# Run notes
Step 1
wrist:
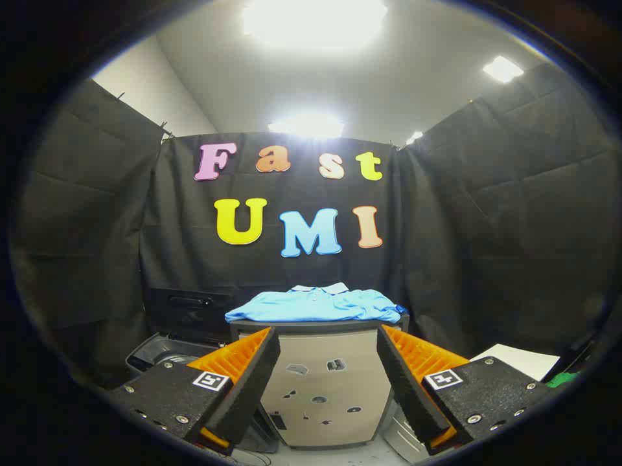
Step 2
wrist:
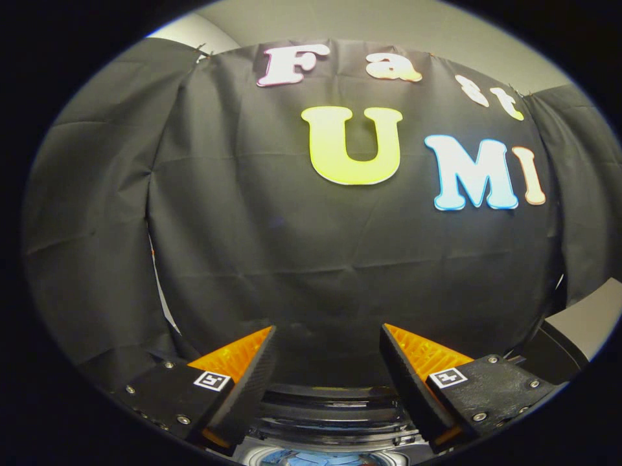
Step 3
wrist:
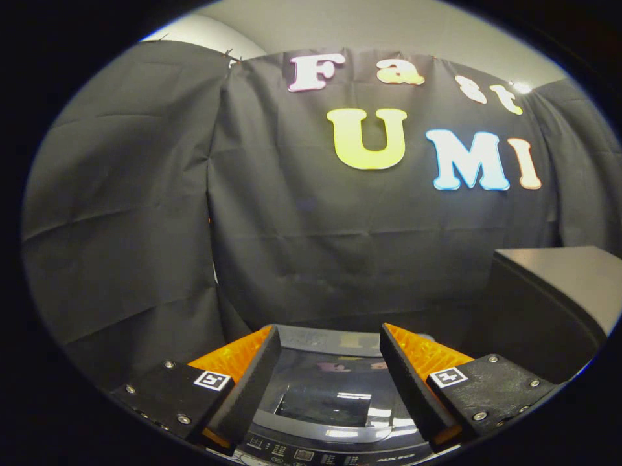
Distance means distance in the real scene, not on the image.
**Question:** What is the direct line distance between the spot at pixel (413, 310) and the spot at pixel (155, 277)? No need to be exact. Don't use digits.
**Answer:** ninety-nine centimetres

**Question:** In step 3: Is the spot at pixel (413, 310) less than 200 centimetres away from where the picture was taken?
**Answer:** yes

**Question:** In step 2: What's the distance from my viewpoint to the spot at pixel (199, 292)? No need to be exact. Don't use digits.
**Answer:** fifty-four centimetres

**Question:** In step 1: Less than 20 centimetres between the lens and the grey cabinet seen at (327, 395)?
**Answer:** no

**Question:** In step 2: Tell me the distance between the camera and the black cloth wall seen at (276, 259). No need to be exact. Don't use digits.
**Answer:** fifty-nine centimetres

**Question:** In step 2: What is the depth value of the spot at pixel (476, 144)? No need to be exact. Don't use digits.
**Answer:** fifty-two centimetres

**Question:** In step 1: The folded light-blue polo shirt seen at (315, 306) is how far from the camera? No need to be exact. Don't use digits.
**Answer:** forty-eight centimetres

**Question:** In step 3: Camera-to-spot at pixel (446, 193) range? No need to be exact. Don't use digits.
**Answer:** seventy centimetres

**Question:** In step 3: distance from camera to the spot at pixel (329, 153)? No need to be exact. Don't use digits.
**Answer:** seventy-six centimetres

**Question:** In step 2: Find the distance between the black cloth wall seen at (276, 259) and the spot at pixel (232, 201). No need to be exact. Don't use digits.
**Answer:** twenty-two centimetres

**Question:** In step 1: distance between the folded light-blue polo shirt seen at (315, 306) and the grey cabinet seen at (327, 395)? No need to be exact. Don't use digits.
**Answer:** twenty-eight centimetres

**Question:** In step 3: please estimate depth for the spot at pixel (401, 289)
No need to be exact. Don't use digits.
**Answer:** seventy-eight centimetres

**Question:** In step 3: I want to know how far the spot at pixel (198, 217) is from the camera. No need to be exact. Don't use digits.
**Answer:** sixty-seven centimetres

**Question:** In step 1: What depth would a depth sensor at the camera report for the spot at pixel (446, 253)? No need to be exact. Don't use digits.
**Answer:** ninety-two centimetres

